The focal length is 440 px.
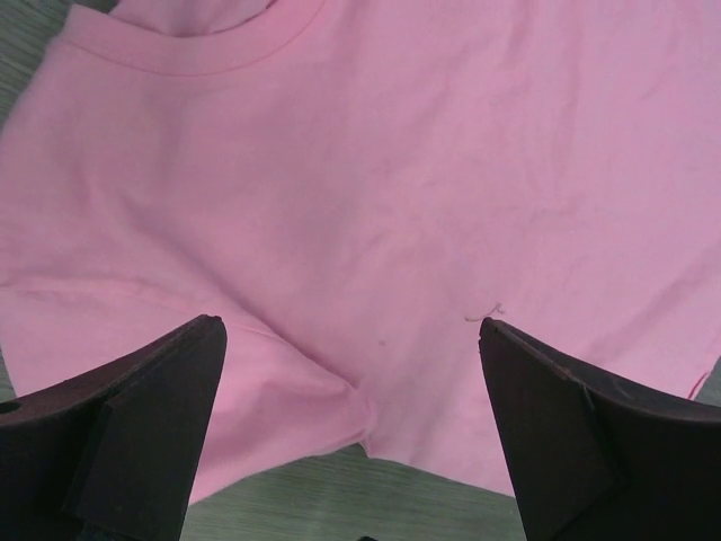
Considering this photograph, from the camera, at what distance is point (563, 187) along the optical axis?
328mm

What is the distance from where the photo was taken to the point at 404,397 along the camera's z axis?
0.316 metres

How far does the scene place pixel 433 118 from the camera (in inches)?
10.82

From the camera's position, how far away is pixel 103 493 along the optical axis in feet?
0.255

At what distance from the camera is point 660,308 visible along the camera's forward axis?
0.406m

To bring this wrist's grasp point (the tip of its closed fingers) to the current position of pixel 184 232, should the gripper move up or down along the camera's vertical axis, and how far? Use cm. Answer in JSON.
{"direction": "up", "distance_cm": 4.0}

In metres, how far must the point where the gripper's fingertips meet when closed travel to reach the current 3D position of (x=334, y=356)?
0.142

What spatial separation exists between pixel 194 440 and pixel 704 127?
1.498 feet

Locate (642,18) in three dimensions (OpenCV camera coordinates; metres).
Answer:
(0.207, -0.187, 0.322)

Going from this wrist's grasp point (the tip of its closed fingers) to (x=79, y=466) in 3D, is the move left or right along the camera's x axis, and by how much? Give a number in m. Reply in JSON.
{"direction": "left", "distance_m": 0.043}

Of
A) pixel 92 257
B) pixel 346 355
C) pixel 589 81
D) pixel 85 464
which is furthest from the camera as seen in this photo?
pixel 589 81

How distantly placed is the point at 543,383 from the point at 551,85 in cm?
27.2

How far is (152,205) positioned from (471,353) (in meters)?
0.236

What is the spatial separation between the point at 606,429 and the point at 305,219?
0.207 metres

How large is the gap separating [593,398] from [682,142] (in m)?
0.390

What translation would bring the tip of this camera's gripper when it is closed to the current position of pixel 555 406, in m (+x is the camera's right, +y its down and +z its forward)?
(0.045, 0.010, -0.056)

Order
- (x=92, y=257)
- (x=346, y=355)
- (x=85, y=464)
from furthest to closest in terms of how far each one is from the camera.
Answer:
(x=346, y=355), (x=92, y=257), (x=85, y=464)

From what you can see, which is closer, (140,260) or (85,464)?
(85,464)

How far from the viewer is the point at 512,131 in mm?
299

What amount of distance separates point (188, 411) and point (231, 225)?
0.473 feet

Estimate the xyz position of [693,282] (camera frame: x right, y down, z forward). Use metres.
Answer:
(0.317, 0.009, 0.418)

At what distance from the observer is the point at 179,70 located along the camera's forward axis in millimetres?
217

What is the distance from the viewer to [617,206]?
0.355 m

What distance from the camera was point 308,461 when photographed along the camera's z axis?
29.8 cm

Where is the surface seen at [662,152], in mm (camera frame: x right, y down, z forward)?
(249, -99, 362)

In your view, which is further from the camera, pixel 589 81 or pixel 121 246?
pixel 589 81
